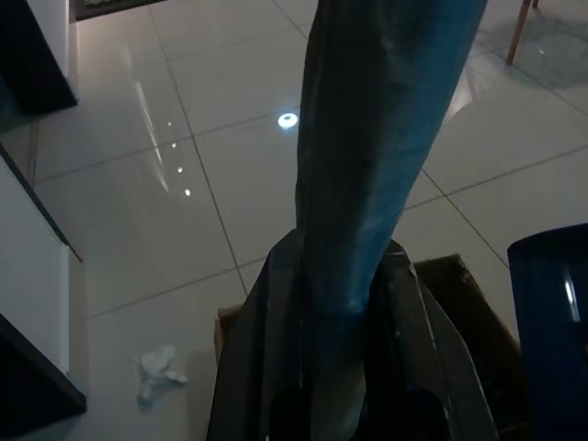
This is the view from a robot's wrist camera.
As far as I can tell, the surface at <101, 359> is 0.886 metres from the camera.
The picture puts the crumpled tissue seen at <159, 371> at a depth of 0.857 metres.
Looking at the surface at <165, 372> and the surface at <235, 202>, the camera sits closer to the surface at <165, 372>.
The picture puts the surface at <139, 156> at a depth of 1.250 metres.
